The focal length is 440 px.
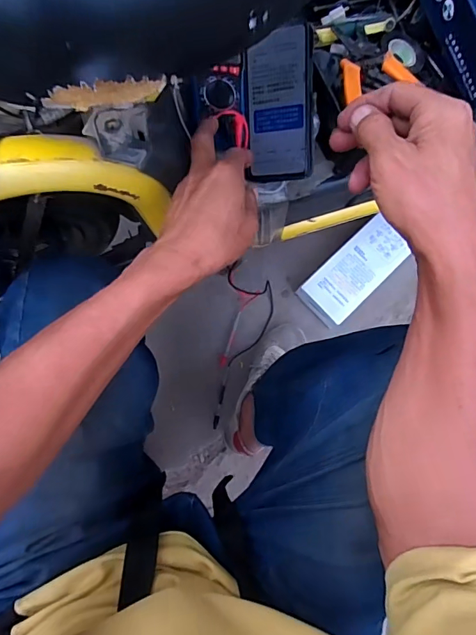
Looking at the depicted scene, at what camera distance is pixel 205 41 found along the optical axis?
25.2 centimetres

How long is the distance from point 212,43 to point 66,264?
1.025 ft

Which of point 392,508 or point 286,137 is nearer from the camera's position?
point 392,508

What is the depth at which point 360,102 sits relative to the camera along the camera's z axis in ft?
1.083

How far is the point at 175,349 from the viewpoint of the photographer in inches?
32.87

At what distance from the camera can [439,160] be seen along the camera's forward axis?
10.85 inches

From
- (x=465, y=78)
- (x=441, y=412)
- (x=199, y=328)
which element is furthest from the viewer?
(x=199, y=328)

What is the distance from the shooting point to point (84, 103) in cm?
24.2

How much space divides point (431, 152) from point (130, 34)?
188mm

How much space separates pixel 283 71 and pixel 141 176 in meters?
0.227

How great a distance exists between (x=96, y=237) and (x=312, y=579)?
22.37 inches

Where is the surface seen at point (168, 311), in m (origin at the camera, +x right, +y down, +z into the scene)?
(-0.130, -0.011, 0.825)

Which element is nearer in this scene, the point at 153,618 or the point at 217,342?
the point at 153,618

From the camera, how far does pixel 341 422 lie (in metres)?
0.414

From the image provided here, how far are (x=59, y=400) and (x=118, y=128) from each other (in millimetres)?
224

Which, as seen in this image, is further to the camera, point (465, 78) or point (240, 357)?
point (240, 357)

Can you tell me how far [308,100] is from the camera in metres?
0.489

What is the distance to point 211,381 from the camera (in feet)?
2.783

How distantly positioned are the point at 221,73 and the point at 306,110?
0.355 ft

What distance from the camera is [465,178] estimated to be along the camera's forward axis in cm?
27.9

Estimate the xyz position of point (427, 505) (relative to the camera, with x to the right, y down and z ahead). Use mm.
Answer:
(140, 139, 326)

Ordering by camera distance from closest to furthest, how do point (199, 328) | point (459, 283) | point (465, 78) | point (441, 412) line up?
point (459, 283)
point (441, 412)
point (465, 78)
point (199, 328)

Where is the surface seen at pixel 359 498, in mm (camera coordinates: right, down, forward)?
(110, 164, 400)
